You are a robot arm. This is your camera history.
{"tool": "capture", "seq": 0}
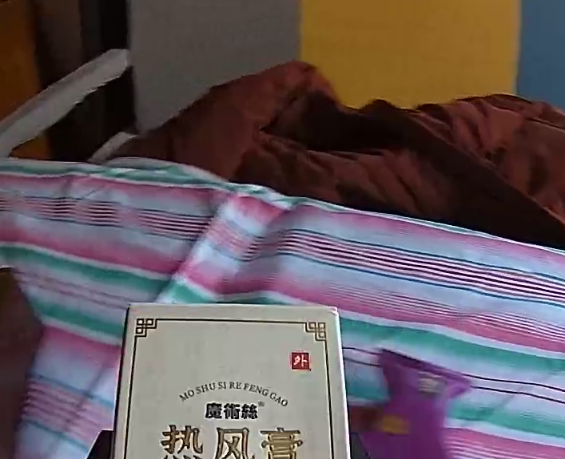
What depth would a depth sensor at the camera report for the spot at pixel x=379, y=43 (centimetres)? 81.5
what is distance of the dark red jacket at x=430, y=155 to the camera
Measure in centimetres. 46.8
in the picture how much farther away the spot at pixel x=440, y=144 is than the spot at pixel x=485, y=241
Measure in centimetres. 9.6
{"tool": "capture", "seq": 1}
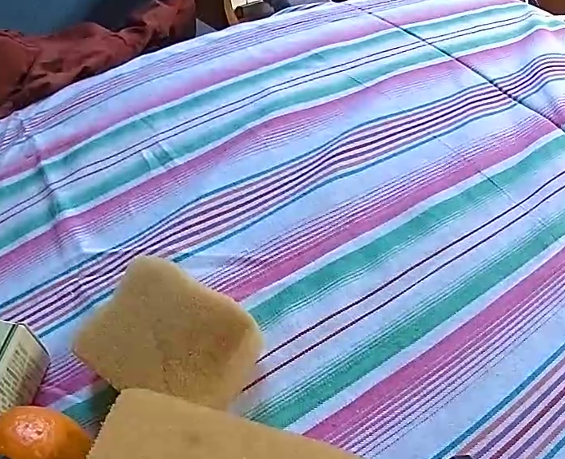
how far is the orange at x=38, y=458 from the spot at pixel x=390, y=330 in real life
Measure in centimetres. 15.3
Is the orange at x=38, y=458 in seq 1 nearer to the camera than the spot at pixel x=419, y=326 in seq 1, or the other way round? orange at x=38, y=458 in seq 1
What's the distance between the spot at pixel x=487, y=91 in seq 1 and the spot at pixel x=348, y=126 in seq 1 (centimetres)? 13.0
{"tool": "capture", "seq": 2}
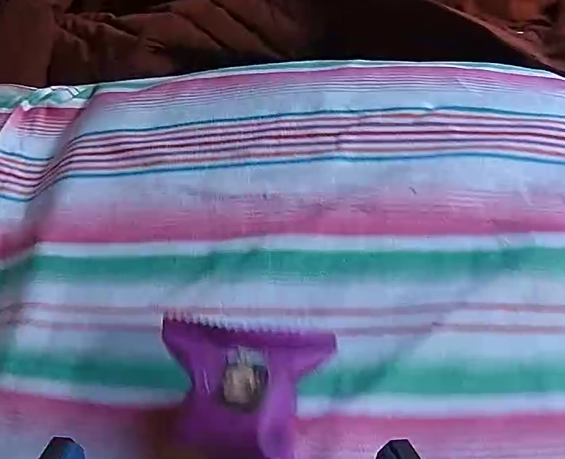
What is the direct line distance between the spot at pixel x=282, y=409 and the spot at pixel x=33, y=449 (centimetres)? 10.4
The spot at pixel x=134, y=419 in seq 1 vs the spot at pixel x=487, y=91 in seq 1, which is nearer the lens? spot at pixel x=134, y=419 in seq 1
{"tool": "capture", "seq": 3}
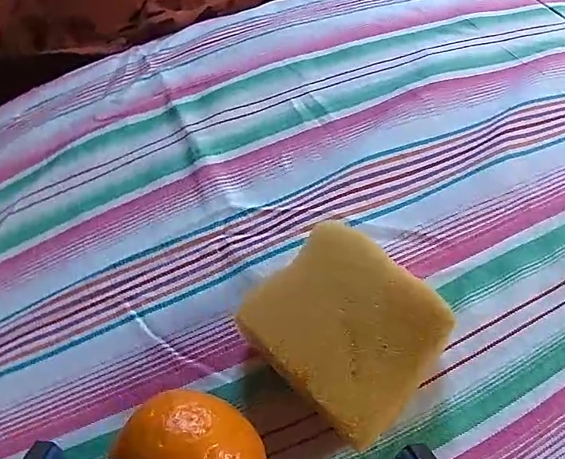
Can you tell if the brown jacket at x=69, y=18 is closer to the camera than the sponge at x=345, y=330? No.
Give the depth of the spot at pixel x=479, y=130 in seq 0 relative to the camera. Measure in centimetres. 46.8
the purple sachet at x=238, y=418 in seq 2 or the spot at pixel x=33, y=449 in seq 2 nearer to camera purple sachet at x=238, y=418 in seq 2
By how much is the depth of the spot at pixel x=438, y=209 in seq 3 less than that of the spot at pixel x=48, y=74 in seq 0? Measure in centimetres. 114.6
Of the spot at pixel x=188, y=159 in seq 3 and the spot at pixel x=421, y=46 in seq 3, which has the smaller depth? spot at pixel x=188, y=159 in seq 3
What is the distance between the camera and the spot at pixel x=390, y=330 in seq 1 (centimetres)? 21.3
